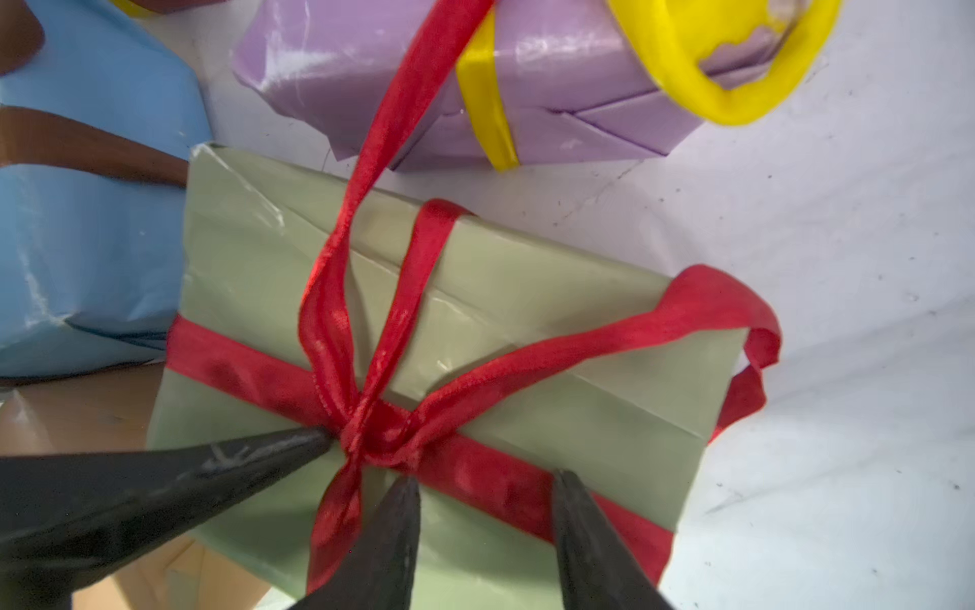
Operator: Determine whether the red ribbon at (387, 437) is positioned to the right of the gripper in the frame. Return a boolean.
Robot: False
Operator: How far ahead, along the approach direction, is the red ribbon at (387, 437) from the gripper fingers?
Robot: About 0.4 inches
